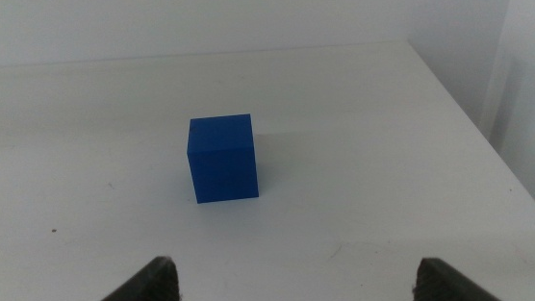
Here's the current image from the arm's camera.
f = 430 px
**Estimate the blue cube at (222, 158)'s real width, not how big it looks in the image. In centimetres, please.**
5.0 centimetres

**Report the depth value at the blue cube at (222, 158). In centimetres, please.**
32.9 centimetres

